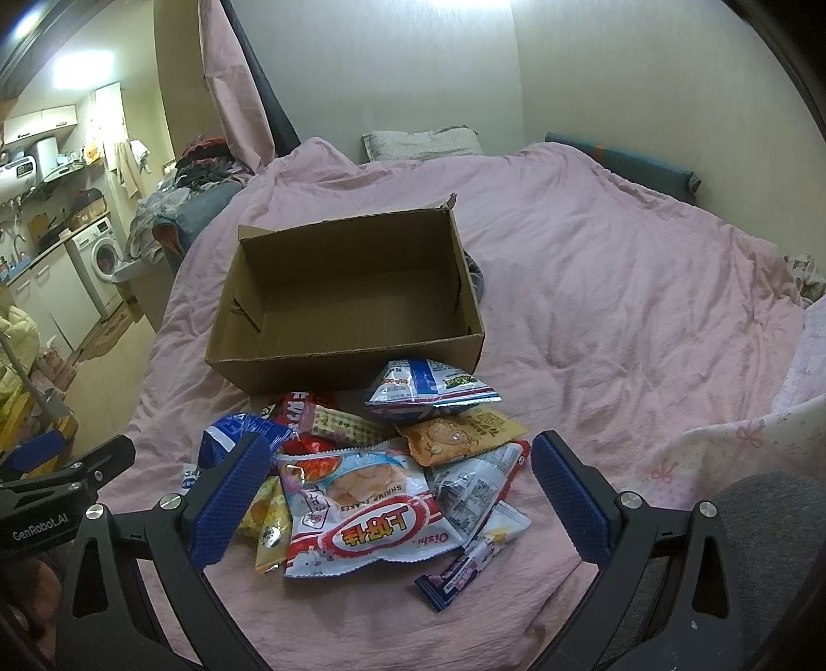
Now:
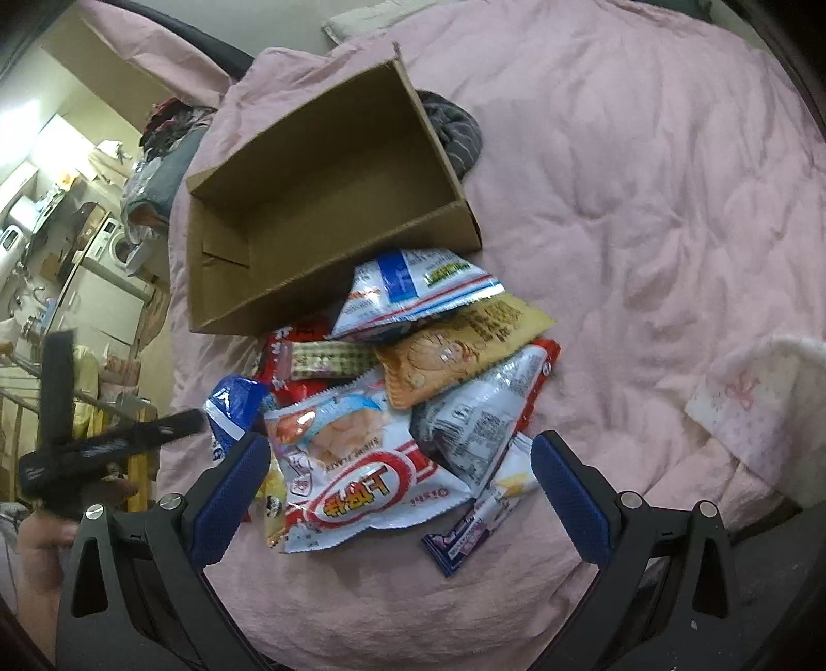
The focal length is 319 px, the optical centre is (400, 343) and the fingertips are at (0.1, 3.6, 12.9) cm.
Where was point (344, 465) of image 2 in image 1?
[364, 506]
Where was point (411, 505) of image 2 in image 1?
[417, 545]
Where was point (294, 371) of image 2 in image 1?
[315, 427]
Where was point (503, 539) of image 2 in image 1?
[486, 580]
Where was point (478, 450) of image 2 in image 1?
[473, 507]
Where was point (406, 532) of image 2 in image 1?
[398, 575]
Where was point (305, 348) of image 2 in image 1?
[327, 412]
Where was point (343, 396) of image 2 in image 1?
[366, 453]
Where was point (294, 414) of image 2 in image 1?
[315, 460]
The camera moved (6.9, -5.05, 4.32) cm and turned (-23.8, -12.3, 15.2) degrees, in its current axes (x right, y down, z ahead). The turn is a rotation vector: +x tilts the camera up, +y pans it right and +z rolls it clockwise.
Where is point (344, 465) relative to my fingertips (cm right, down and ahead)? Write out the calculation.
Same point in image 1: (364, 506)
Lens distortion: large, but it has little effect on this depth
Corrected for the turn = (364, 506) rotated by (23.8, 12.3, -15.2) degrees = (456, 358)
Shift in x = 456 − 344 = 112 px
Pixels from centre = 456 − 400 = 56 px
Depth = (focal length × move right − pixels from centre × move ahead) ÷ shift = (319 × 6.9 − 56 × 4.32) ÷ 112 = (2201.1 − 241.92) ÷ 112 = 1959.18 ÷ 112 = 17.5 cm
Right of the camera ≈ -3.2 cm
Down from the camera ≈ 7.2 cm
Offset = (right, down, depth) − fingertips = (-3.2, 7.2, 17.5) − (0.1, 3.6, 12.9) = (-3.3, 3.6, 4.6) cm
Would the fingertips close on that exact spot? no
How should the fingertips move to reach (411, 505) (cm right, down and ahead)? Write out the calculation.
Same point in image 1: (417, 545)
Lens distortion: too large to triangulate
Estimated depth ≈ 15.8 cm
Right of the camera ≈ 0.6 cm
Down from the camera ≈ 8.8 cm
Offset = (right, down, depth) − fingertips = (0.6, 8.8, 15.8) − (0.1, 3.6, 12.9) = (0.5, 5.2, 2.9) cm
Would the fingertips close on that exact spot? no
